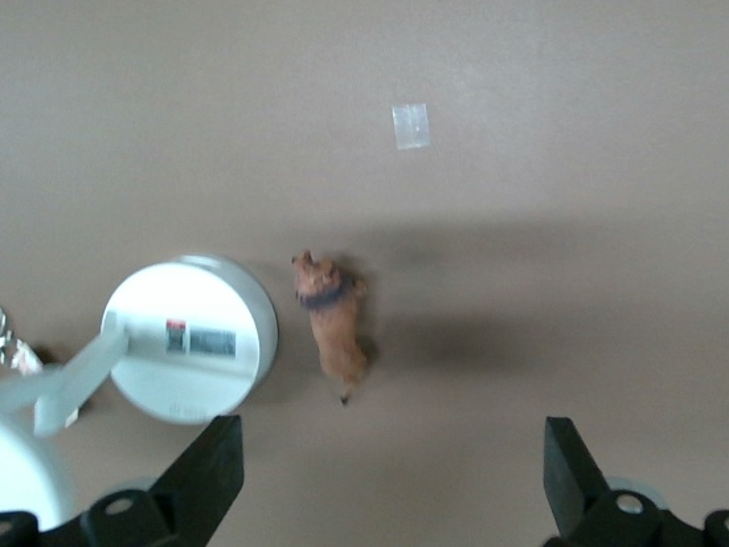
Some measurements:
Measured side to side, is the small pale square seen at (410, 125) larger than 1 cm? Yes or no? Yes
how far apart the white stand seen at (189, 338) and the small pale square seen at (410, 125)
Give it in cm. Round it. 22 cm
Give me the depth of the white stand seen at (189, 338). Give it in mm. 370 mm
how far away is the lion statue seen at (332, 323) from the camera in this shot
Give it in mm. 331 mm
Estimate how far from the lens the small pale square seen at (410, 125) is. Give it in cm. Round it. 36 cm
